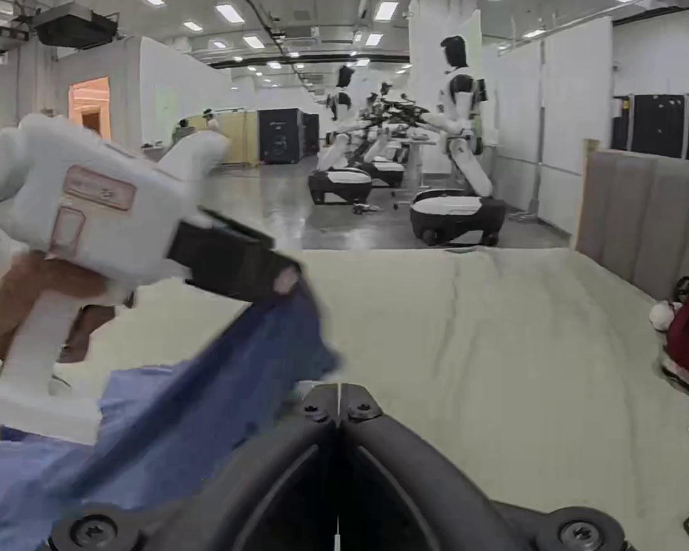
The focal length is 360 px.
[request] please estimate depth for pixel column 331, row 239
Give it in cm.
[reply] 280.1cm
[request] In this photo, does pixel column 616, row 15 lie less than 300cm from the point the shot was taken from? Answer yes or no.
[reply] no
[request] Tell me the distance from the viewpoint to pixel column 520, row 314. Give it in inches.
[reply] 26.8in
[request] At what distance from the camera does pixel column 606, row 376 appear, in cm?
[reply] 46.7cm
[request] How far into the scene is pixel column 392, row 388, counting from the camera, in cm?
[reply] 50.2cm
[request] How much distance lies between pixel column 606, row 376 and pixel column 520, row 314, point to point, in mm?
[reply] 240mm
